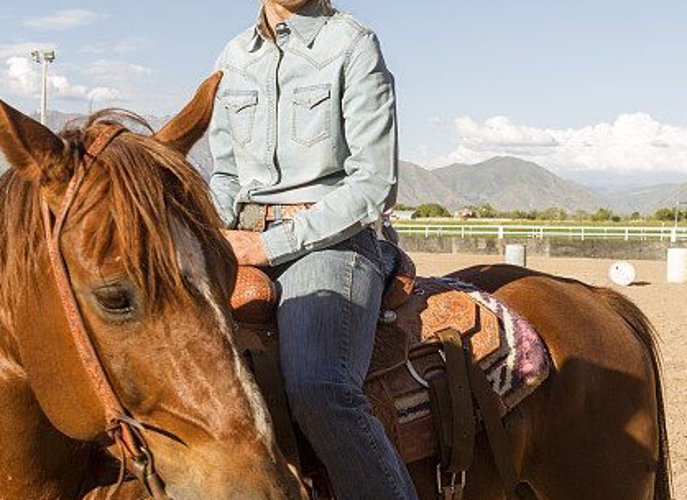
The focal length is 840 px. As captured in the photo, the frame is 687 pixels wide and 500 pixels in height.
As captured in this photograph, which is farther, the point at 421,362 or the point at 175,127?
the point at 421,362

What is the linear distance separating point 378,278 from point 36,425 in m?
0.97

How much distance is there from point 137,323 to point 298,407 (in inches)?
23.0

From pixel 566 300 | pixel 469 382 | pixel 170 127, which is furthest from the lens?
pixel 566 300

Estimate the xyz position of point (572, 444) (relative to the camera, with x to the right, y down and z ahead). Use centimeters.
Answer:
(82, 69, 291)

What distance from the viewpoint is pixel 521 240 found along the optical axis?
109ft

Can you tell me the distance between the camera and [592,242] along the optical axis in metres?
30.5

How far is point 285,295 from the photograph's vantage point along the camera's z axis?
90.4 inches

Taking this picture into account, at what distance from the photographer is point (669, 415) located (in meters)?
8.40

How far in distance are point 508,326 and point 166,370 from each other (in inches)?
54.5

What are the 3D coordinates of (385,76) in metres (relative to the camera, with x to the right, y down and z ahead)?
(0.12, -0.48, 2.37)

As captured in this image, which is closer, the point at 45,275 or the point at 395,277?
the point at 45,275

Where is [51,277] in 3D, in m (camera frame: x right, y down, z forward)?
(-0.61, 0.06, 1.83)

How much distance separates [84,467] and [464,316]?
4.01 ft

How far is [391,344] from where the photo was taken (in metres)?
2.56

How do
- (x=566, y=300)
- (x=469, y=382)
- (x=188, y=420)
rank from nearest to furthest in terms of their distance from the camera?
(x=188, y=420)
(x=469, y=382)
(x=566, y=300)

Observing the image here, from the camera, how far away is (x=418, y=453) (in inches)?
98.9

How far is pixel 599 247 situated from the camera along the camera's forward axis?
99.1 feet

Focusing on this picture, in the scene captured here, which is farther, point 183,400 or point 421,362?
point 421,362

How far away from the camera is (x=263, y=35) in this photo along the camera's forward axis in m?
2.58

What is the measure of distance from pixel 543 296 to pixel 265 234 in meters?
1.26

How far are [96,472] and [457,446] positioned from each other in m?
1.04

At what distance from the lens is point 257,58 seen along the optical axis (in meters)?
2.56
